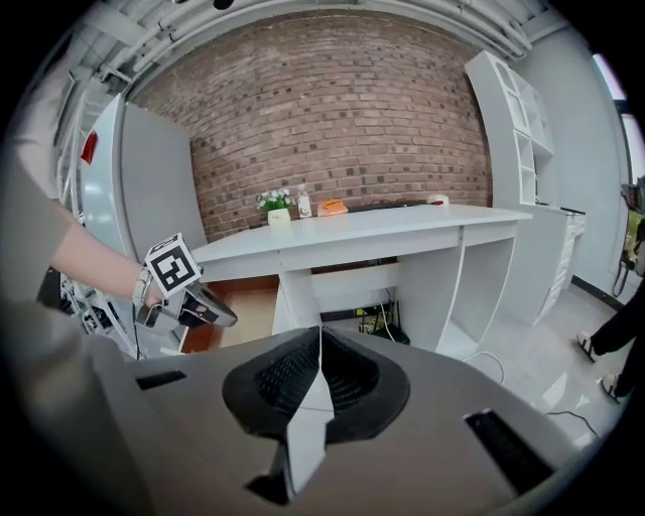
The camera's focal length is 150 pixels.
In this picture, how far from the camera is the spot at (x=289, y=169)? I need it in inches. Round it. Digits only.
32
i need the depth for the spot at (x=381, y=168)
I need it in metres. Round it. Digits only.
0.79
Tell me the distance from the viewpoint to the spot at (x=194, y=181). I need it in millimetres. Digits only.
800
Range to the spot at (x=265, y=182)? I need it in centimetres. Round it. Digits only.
82
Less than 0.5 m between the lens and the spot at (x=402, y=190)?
No
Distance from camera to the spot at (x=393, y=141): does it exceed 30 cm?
Yes
